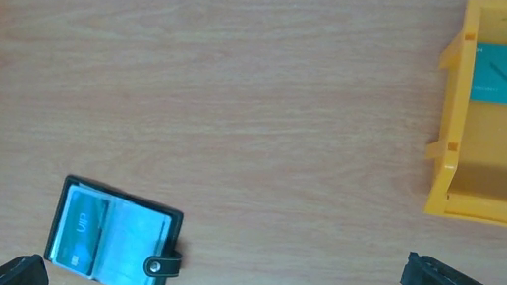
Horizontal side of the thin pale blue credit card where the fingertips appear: left
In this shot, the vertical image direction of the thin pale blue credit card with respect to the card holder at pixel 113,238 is up.
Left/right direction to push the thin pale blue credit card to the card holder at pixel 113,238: left.
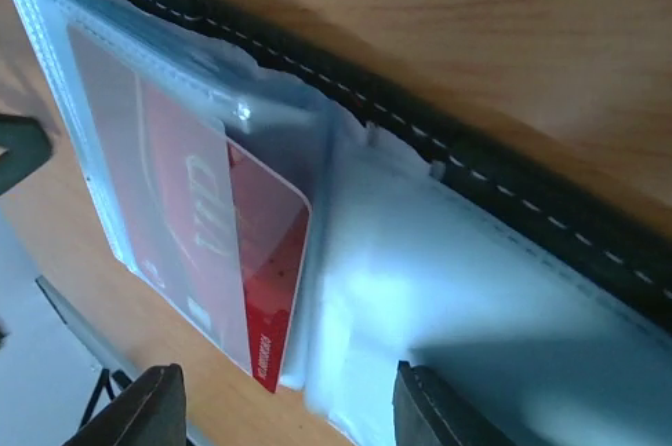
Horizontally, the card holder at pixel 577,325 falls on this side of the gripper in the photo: right
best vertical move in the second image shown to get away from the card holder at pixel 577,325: down
